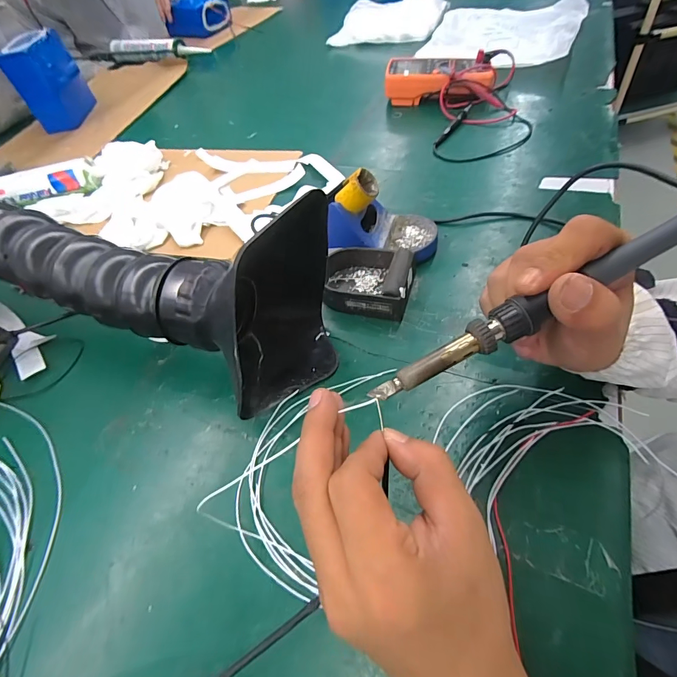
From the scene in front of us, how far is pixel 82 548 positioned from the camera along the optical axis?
0.308m

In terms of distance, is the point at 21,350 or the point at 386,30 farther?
the point at 386,30

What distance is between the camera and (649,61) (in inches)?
55.52

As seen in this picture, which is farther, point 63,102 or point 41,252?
point 63,102

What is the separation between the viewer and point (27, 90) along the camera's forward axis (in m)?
0.742

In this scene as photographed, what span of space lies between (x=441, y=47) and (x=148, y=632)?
1.025 meters

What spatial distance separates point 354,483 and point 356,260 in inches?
12.67

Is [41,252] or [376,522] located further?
[41,252]

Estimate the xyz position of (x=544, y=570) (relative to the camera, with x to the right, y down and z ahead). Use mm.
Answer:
(134, 151, 251)

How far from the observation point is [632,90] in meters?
1.479

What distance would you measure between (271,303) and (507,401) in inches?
8.89

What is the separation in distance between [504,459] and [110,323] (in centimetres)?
35.8

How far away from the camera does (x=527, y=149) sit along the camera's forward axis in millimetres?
553

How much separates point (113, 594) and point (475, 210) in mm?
522

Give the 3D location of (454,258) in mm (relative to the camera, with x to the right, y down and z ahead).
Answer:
(134, -93, 444)

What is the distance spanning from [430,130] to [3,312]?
0.659 m

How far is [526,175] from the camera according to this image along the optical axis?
1.693 ft

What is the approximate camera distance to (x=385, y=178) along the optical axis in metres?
0.556

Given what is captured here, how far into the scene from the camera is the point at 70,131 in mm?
812

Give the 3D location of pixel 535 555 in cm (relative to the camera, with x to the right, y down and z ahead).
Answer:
(13.2, 14.5, 25.7)

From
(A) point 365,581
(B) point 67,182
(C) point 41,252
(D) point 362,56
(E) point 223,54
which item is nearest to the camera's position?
(A) point 365,581

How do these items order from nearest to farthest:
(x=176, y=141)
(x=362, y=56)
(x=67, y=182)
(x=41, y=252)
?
1. (x=41, y=252)
2. (x=67, y=182)
3. (x=176, y=141)
4. (x=362, y=56)

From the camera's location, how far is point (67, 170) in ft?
1.977
